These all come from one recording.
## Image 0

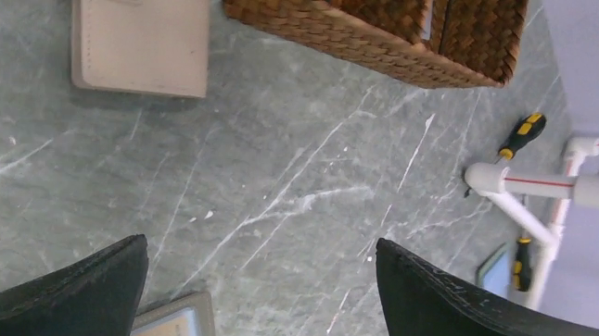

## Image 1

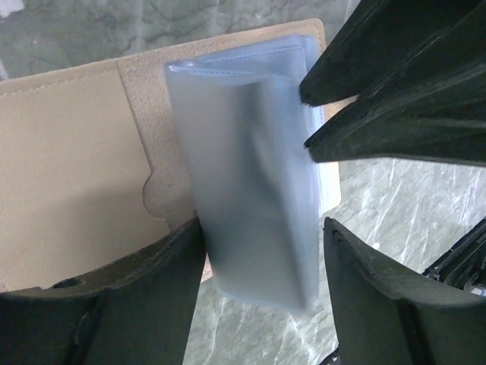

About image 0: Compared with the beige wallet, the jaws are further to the right in the image.
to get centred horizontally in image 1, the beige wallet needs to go right.
